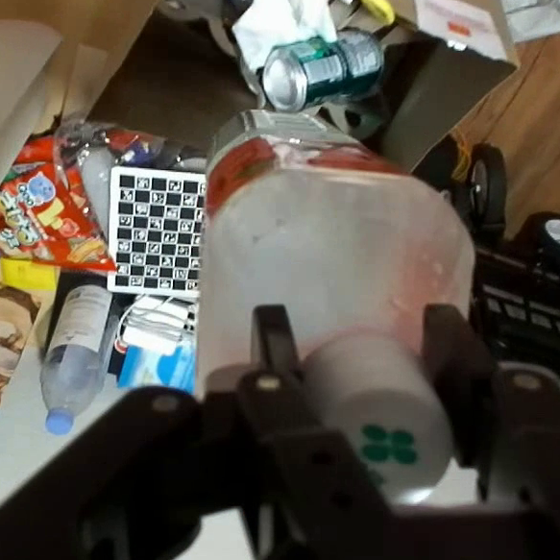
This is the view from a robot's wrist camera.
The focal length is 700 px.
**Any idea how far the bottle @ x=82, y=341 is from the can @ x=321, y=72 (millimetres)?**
477 mm.

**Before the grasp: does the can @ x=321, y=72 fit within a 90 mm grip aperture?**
Yes.

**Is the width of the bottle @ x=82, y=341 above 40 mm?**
Yes.

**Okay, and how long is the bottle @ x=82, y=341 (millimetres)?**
207 mm.

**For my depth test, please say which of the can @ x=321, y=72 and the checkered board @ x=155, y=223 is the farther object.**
The checkered board.

